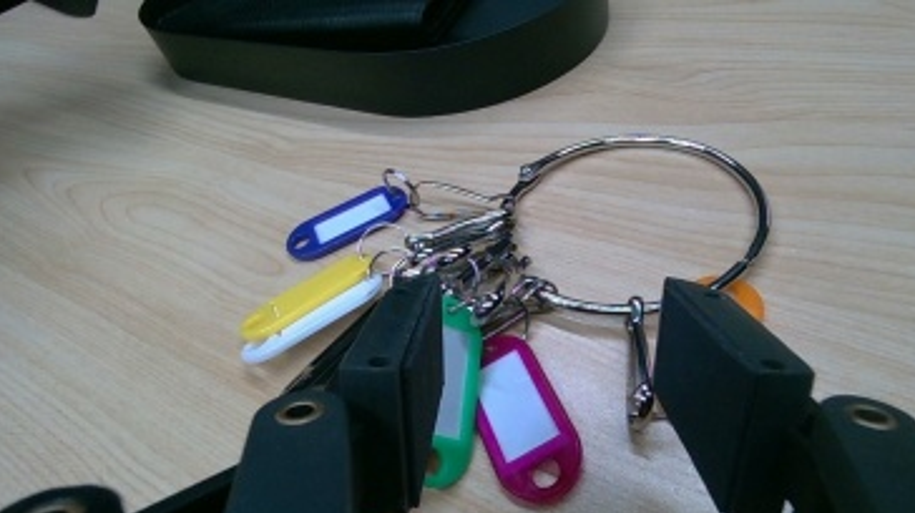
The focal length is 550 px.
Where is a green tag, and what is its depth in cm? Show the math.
Location: (453, 431)
Opposite edges: (447, 485), (464, 307)
Size in the image = sqrt((464 - 447)^2 + (485 - 307)^2) = 179 px
Real size: about 4.5 cm
Distance = focal length * real size / size in the image = 550 * 4.5 / 179 = 13.8 cm
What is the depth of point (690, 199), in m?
0.183
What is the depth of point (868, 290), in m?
0.149
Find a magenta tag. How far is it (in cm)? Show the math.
Location: (531, 441)
Opposite edges: (484, 439), (559, 402)
Size in the image = sqrt((559 - 484)^2 + (439 - 402)^2) = 84 px
Real size: about 2.1 cm
Distance = focal length * real size / size in the image = 550 * 2.1 / 84 = 13.8 cm
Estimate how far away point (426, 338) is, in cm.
8.7
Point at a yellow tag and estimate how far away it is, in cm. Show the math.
Location: (328, 282)
Opposite edges: (242, 335), (369, 259)
Size in the image = sqrt((369 - 242)^2 + (335 - 259)^2) = 148 px
Real size: about 4.5 cm
Distance = focal length * real size / size in the image = 550 * 4.5 / 148 = 16.7 cm
